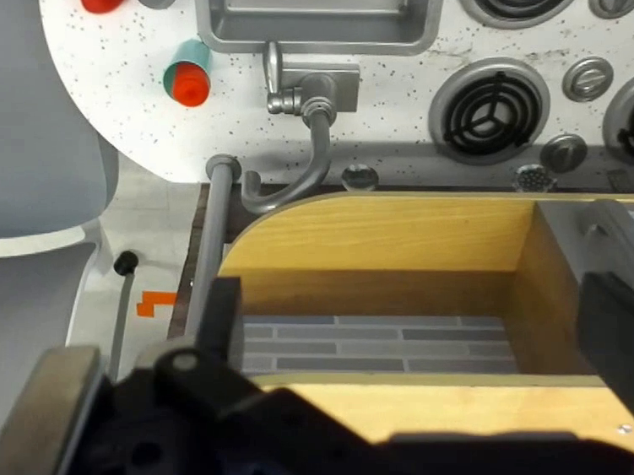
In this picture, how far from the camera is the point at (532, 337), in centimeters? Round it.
49cm
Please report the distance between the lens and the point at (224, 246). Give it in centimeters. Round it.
62cm
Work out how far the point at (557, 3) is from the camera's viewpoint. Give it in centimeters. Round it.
61cm
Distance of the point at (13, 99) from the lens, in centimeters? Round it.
79cm
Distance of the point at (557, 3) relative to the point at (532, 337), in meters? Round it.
0.34m
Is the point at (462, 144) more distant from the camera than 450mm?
yes
